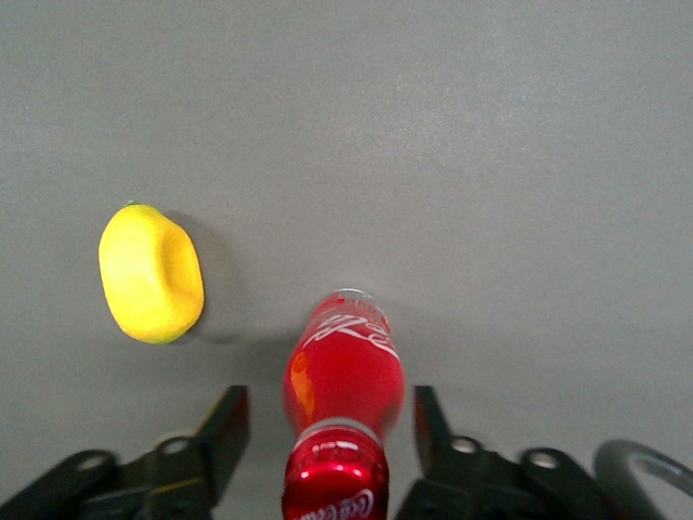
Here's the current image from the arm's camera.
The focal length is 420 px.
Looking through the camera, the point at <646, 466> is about 11.3 in away.
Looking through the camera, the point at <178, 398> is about 10.9 in away.
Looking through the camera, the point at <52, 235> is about 10.5 in away.
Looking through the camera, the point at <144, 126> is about 10.3 in away.
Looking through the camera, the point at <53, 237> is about 10.5 in away.
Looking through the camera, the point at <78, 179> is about 10.4 in away.
